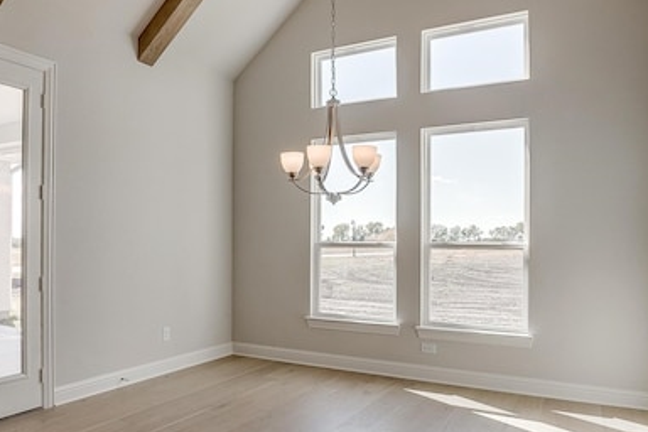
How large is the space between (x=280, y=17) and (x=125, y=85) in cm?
194

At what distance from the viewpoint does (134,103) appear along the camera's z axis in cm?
475

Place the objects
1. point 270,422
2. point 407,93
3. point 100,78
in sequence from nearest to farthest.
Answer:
1. point 270,422
2. point 100,78
3. point 407,93

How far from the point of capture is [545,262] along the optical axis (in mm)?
4679

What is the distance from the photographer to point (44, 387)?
3752 mm

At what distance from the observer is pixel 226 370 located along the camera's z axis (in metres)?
5.13

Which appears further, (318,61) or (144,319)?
(318,61)

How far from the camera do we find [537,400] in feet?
14.6

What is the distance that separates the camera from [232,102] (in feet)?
20.0

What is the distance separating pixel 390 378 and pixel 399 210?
1576 millimetres

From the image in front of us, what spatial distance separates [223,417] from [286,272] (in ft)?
7.27

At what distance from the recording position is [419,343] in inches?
200

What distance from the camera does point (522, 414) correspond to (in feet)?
13.3

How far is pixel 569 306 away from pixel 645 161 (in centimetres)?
122

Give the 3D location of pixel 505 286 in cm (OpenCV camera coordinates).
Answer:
(154, 62, 484)

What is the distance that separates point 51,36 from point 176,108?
4.73 feet

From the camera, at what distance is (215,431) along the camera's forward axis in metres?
3.41

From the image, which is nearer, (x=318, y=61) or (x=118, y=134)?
(x=118, y=134)

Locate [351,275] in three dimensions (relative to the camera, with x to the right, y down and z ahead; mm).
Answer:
(262, 610, 5467)

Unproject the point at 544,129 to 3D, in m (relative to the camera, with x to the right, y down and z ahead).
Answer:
(1.76, -0.69, 4.75)

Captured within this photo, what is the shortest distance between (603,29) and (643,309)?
2.18 meters

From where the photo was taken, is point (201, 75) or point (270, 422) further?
point (201, 75)

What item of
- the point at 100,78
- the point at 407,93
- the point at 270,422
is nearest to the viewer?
the point at 270,422
